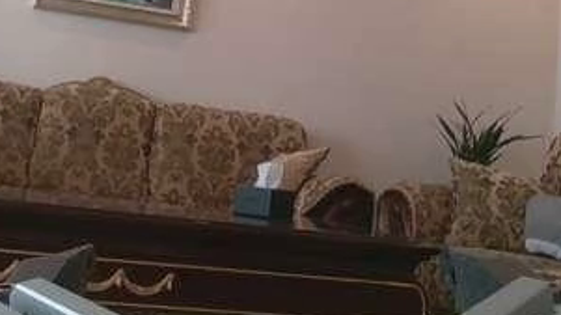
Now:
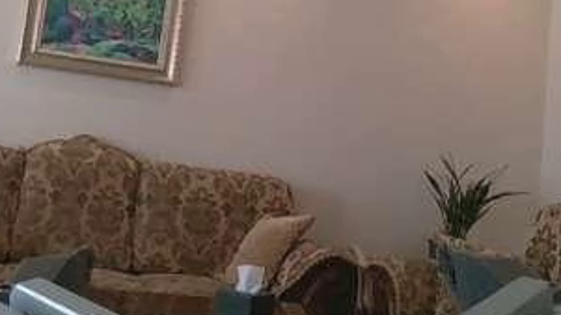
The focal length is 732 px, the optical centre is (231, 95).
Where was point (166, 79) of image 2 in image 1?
[181, 24]
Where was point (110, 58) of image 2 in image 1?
[126, 3]
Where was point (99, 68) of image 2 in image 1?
[115, 12]
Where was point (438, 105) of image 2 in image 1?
[451, 54]
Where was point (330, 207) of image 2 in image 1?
[344, 153]
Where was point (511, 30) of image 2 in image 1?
out of view
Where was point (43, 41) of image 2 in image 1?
out of view
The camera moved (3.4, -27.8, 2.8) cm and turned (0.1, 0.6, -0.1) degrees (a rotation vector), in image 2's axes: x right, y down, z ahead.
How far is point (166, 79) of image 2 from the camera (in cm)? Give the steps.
In image 1: (181, 24)
Lens distortion: small
Without the rotation = (181, 24) rotated by (-0.1, -0.6, 0.1) degrees = (173, 25)
Disparity in y = 25 − 79 = -54 px
Pixels from centre = 25 − 95 = -70 px
Depth = (focal length × move down − pixels from centre × move ahead) / disparity = (732 × (-27.8) − (-70) × 2.8) / (-54) = (-20349.6 − (-196)) / (-54) = -20153.6 / (-54) = 373.2 cm
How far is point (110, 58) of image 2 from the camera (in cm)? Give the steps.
In image 1: (126, 3)
Lens distortion: small
Without the rotation = (126, 3) rotated by (-0.1, -0.6, 0.1) degrees = (118, 4)
Disparity in y = 4 − 58 = -54 px
Pixels from centre = 4 − 95 = -91 px
Depth = (focal length × move down − pixels from centre × move ahead) / disparity = (732 × (-27.8) − (-91) × 2.8) / (-54) = (-20349.6 − (-254.8)) / (-54) = -20094.8 / (-54) = 372.1 cm
